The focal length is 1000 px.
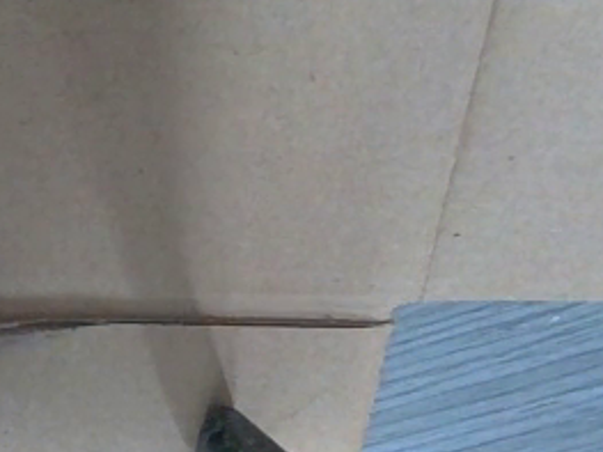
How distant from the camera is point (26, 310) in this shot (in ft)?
0.424

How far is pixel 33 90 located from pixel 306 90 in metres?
0.032

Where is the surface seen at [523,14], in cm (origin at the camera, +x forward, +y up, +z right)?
(12.4, 2.4, 2.4)

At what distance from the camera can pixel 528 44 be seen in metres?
0.126

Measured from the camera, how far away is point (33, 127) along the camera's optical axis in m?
0.116

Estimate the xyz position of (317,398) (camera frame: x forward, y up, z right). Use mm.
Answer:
(148, -25, 2)

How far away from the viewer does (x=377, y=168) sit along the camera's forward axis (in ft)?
0.426

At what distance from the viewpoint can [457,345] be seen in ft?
0.489

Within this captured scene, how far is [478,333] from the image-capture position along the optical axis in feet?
0.488

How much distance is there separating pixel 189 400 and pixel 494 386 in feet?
0.148

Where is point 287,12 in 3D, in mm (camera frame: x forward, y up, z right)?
(117, 24, -2)

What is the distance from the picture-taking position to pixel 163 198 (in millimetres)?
125

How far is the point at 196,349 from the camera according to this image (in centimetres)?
13.9

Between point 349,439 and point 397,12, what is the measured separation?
6.5 centimetres

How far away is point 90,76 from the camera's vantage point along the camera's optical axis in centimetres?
11.5

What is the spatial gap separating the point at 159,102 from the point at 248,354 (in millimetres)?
41

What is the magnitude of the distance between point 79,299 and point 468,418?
63 mm
